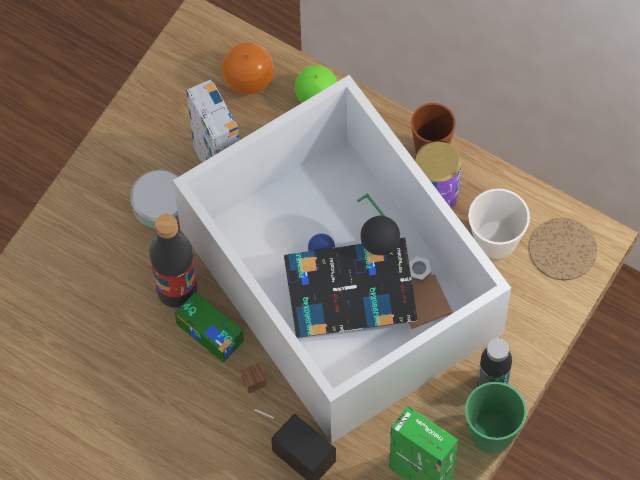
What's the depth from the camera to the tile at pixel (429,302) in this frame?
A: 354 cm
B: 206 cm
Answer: A
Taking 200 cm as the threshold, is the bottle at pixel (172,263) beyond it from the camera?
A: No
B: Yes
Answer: B
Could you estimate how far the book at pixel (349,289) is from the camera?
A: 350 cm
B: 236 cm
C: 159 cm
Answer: A
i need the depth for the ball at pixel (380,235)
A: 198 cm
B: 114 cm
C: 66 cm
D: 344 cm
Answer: D
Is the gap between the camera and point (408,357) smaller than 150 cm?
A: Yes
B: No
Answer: B
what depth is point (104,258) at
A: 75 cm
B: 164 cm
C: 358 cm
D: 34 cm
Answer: C
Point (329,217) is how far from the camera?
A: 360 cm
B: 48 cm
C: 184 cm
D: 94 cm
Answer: A
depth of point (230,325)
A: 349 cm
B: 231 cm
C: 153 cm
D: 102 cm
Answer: A
